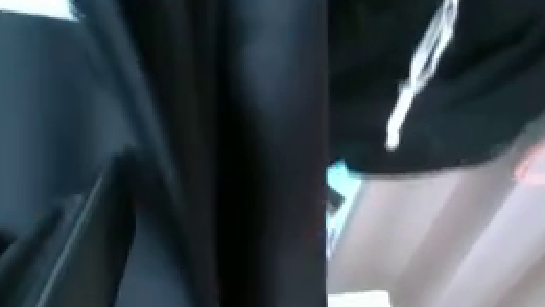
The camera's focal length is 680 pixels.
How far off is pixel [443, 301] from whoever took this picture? Around 41.6 in
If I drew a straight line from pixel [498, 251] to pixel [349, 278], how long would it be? Around 14.6 in
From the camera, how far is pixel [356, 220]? Around 42.2 in
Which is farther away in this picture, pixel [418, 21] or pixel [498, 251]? Pixel [498, 251]
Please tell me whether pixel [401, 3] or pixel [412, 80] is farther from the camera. Pixel [412, 80]
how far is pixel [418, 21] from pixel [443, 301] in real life Around 27.5 in
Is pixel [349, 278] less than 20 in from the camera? No
